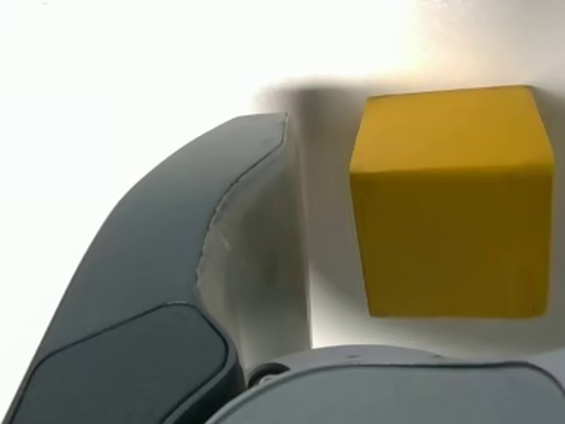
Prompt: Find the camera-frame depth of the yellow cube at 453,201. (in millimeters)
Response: 115 millimeters

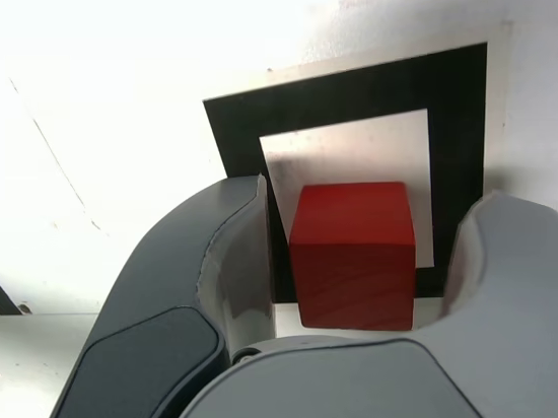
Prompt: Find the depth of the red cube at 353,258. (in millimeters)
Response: 124 millimeters

